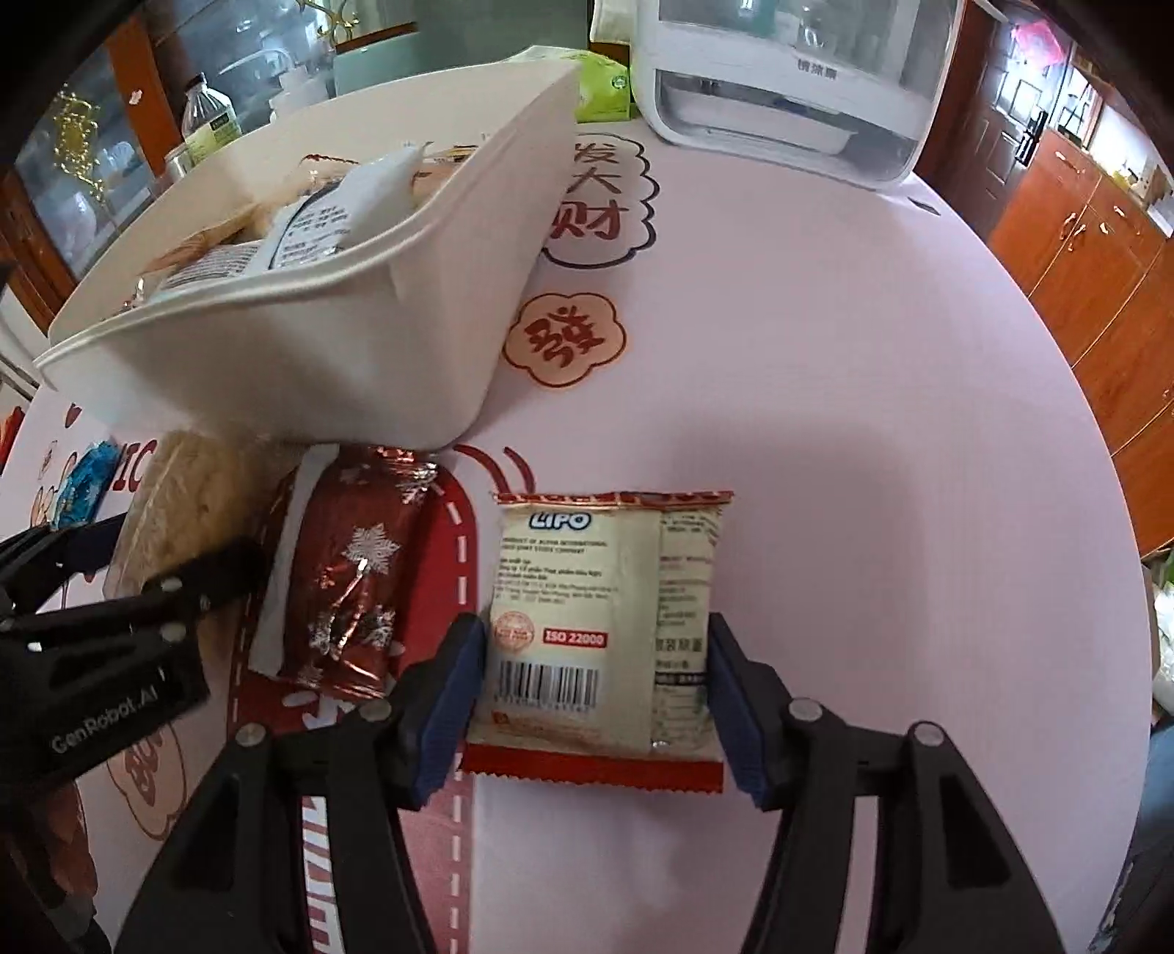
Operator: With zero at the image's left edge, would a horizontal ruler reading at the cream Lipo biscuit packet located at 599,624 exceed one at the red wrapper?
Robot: yes
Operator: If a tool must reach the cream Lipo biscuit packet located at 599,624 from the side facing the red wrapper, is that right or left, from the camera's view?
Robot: left
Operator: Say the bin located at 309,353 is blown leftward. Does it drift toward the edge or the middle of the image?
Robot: the edge
